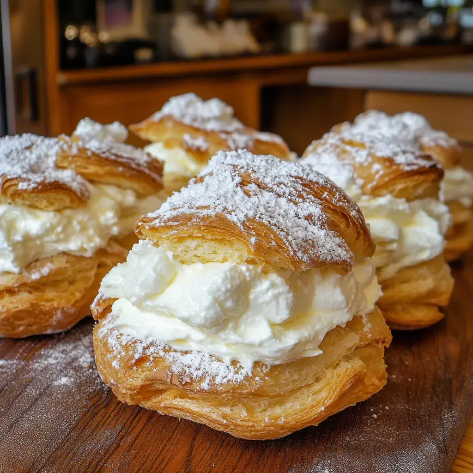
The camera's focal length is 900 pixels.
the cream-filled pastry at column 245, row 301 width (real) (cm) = 9.8
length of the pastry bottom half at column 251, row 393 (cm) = 9.3
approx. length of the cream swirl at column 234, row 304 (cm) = 8.7
